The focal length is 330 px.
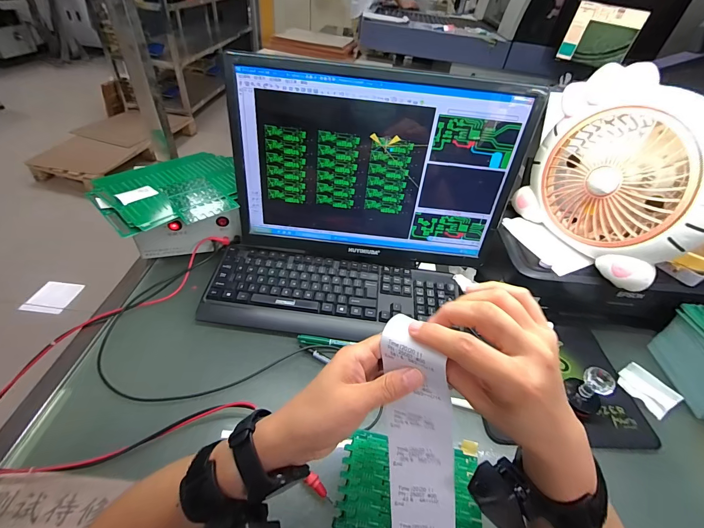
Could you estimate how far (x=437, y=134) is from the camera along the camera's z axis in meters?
0.477

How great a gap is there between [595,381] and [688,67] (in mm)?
2234

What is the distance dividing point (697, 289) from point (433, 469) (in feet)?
1.856

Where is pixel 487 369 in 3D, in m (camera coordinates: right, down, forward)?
(0.086, 0.067, 0.206)

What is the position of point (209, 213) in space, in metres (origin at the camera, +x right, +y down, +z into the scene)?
(-0.231, -0.081, 0.526)

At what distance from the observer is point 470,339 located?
213 millimetres

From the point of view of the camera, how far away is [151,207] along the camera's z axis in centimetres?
52.4

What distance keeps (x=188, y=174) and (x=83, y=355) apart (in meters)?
0.336

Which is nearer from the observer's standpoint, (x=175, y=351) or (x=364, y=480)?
(x=364, y=480)

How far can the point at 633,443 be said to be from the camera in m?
0.454

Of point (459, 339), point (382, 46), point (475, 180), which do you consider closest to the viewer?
point (459, 339)

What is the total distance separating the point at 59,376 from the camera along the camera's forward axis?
44.4 cm

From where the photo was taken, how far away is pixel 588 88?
0.487 meters

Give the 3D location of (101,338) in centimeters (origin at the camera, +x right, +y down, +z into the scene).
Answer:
(-37.9, 11.2, 49.2)

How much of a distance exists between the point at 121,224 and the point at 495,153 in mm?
585

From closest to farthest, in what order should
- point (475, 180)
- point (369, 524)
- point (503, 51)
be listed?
point (369, 524) < point (475, 180) < point (503, 51)

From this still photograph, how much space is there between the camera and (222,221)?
0.601 metres

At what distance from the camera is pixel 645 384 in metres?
0.511

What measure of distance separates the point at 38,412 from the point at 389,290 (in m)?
0.512

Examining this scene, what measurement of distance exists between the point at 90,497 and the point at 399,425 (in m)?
0.353

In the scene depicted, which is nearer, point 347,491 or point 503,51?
point 347,491

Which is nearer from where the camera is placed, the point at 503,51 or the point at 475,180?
the point at 475,180

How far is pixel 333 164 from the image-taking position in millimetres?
509
